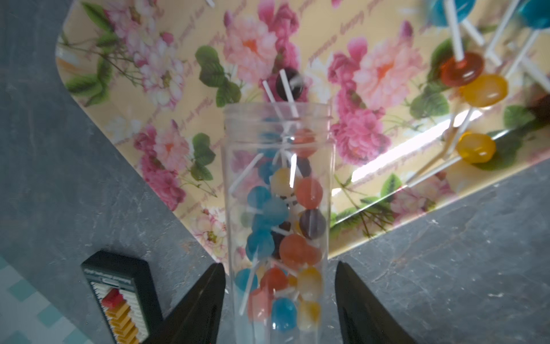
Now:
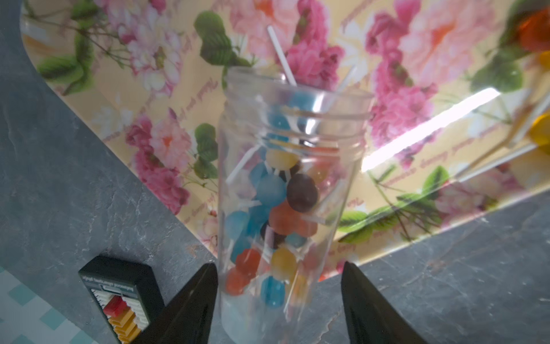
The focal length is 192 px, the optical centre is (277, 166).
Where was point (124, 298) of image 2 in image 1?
[121, 291]
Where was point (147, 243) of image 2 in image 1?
[145, 239]
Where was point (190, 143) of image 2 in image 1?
[188, 149]
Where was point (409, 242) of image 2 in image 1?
[369, 238]
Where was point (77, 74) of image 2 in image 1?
[97, 90]
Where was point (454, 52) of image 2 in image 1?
[395, 84]
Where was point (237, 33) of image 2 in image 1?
[228, 63]
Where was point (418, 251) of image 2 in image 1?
[382, 249]
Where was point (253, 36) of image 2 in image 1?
[241, 66]
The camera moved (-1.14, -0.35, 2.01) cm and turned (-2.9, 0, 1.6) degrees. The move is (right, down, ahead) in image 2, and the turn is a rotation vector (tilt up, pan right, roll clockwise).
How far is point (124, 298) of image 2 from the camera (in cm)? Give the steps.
In image 1: (121, 291)
Lens distortion: small, but non-square pixels can throw off triangulation
Depth ~ 18.3 cm
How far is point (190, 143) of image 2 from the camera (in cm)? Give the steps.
In image 1: (188, 149)
Lens distortion: small
With the camera's turn undone = (188, 149) rotated by (2.9, 0, -1.6) degrees = (187, 142)
Shift in x = 187 - 190 = -3 px, too small to triangulate
Depth ~ 11.7 cm
